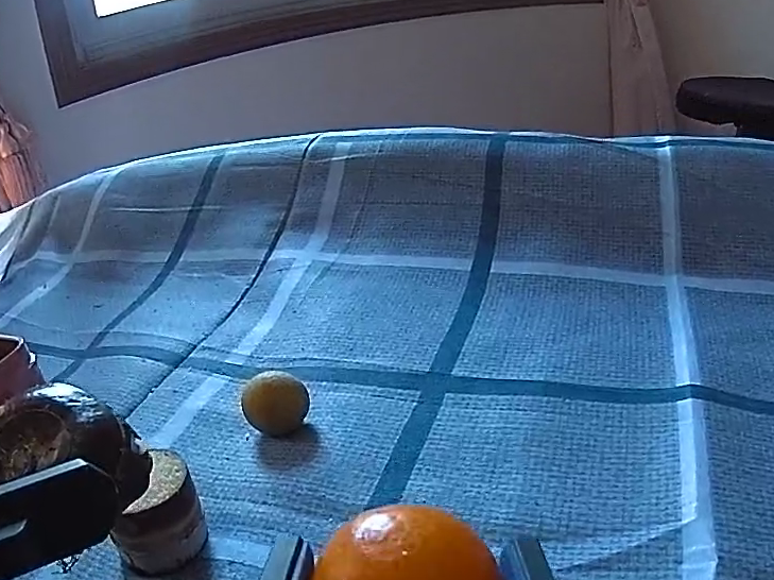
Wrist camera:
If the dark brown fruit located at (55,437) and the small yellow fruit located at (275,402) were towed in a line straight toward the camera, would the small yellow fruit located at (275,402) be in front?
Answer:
no
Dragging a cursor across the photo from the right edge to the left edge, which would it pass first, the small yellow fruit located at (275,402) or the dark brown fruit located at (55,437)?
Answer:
the small yellow fruit
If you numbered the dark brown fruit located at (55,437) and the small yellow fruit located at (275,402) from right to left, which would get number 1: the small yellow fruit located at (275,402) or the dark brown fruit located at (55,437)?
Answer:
the small yellow fruit
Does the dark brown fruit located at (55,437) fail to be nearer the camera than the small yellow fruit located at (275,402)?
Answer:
no
